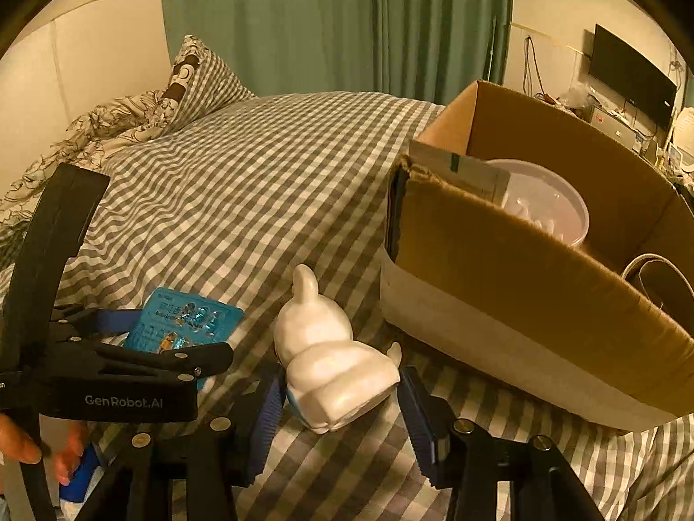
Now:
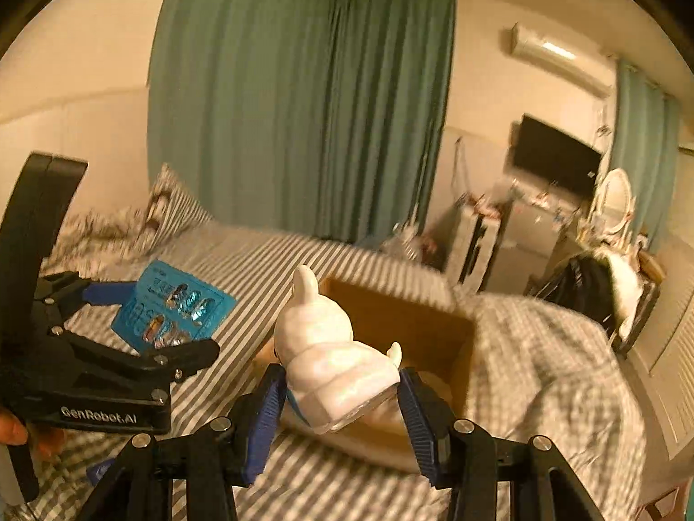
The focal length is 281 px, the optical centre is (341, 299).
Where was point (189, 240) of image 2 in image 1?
[226, 110]
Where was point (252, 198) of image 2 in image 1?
[301, 84]
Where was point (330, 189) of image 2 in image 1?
[388, 81]
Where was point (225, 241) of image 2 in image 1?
[276, 103]
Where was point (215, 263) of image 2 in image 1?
[263, 121]
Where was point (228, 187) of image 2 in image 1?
[272, 71]
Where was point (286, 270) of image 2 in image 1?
[371, 118]
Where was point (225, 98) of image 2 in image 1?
out of view
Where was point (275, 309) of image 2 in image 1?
[366, 156]
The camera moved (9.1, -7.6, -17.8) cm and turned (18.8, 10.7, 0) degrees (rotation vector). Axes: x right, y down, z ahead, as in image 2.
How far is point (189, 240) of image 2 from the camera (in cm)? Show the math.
Match in image 1: (226, 110)
Lens distortion: too large to triangulate
Estimated depth ≈ 70.2 cm
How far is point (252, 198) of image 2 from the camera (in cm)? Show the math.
Match in image 1: (301, 84)
Lens distortion: too large to triangulate
Estimated depth ≈ 140.9 cm
